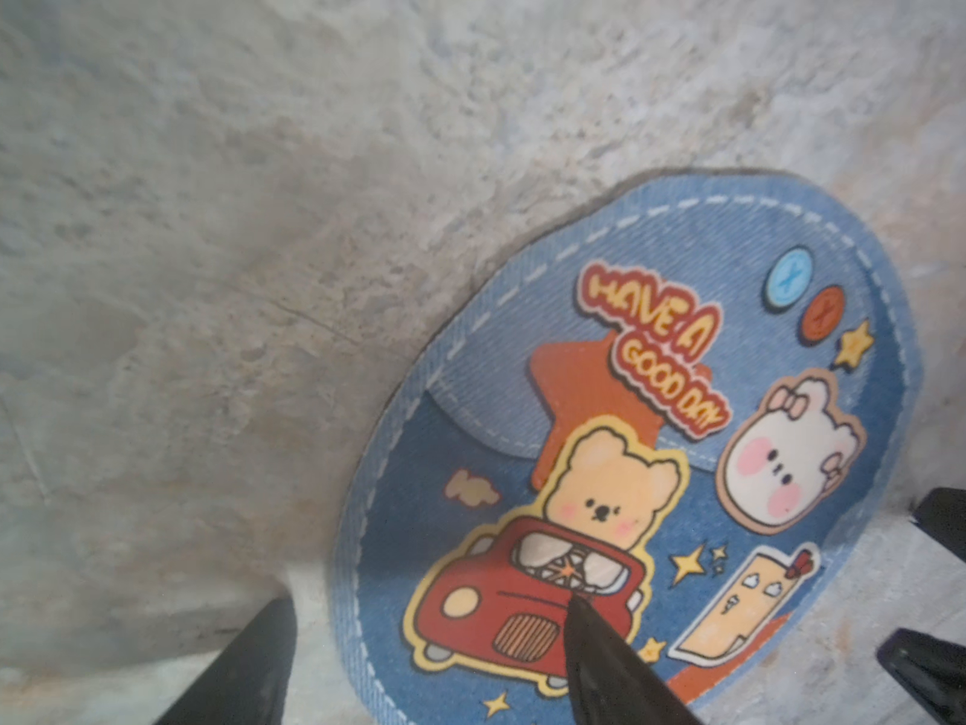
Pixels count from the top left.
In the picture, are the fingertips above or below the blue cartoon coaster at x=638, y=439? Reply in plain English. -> In the picture, the fingertips are below the blue cartoon coaster at x=638, y=439.
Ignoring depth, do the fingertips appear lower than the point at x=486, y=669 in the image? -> No.
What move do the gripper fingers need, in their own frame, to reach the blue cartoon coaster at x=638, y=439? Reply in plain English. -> Estimate: 51mm right, 28mm up and 22mm forward.
